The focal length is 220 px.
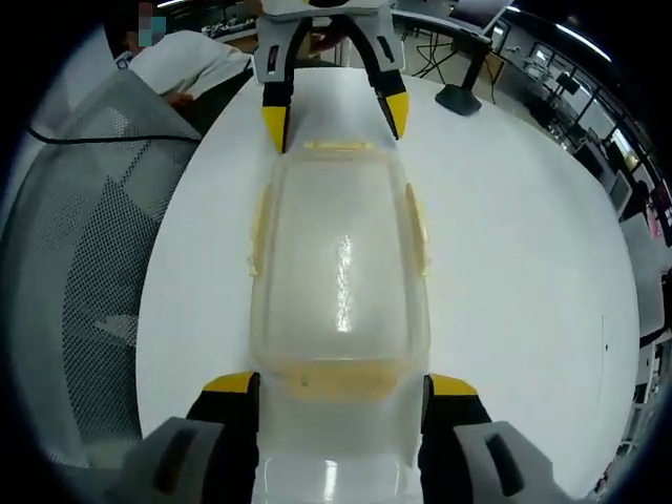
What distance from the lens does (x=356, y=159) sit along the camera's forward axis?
0.602 feet

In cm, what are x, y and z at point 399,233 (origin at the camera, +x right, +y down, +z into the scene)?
(4.5, -2.5, 15.9)

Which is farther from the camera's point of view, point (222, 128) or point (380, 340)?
point (222, 128)

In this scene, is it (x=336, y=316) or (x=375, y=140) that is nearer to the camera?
(x=336, y=316)

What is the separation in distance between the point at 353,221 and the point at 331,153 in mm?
76

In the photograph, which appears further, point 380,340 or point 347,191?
point 347,191

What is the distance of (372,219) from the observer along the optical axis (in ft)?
0.530

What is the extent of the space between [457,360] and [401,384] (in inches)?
1.73

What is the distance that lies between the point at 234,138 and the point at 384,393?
0.275m

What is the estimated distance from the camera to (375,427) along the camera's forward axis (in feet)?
0.372

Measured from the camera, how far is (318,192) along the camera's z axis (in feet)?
0.553

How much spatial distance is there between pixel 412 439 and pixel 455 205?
0.623 feet

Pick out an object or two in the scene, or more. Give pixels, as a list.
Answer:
- grey mesh office chair (74,242)
- clear plastic food container (339,263)

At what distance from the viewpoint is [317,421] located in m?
0.114

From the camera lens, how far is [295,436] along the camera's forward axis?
11.0cm

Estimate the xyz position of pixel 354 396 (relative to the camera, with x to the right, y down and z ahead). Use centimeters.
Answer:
(1.0, 8.0, 12.0)

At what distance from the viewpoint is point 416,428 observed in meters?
0.112

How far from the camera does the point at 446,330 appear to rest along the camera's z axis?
0.136 m
